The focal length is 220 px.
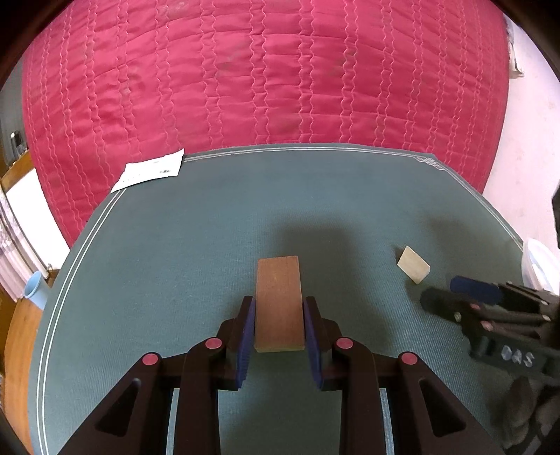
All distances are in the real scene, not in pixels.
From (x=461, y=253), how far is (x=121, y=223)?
0.451 metres

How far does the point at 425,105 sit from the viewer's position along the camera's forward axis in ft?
1.309

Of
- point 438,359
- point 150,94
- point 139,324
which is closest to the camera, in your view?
point 438,359

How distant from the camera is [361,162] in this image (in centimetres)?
36.0

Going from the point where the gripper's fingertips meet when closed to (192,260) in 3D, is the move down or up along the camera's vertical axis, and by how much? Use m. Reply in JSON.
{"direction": "up", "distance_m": 0.021}

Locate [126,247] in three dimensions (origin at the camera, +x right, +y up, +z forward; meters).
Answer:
(-0.183, -0.002, 0.207)

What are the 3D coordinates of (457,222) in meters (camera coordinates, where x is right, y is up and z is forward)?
(0.268, 0.037, 0.247)

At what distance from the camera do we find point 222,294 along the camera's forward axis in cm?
17.0

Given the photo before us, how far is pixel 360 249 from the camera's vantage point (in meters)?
0.206

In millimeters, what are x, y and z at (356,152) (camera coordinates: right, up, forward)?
(155, 194, 399)

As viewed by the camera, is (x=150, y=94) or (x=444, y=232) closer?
(x=444, y=232)

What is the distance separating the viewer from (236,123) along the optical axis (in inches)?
15.68

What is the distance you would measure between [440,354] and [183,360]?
181 millimetres

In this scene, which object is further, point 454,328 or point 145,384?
point 454,328

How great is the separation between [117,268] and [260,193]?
200 mm

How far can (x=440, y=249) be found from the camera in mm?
206

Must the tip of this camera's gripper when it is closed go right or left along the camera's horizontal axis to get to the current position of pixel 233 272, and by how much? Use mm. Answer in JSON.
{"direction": "left", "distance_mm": 42}

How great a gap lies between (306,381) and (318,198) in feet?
0.700

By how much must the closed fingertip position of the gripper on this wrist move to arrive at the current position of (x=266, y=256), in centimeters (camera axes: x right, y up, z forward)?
(-1.4, 2.5, 7.0)

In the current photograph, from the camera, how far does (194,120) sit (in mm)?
374

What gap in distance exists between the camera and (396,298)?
16.5cm

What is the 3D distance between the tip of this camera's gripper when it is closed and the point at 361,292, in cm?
7.9

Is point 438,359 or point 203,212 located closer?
point 438,359

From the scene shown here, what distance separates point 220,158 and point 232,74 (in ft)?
0.624

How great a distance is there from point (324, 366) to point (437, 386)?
44 millimetres

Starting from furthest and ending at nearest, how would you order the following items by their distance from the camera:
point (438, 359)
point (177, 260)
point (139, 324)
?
point (177, 260), point (139, 324), point (438, 359)

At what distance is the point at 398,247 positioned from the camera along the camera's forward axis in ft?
0.685
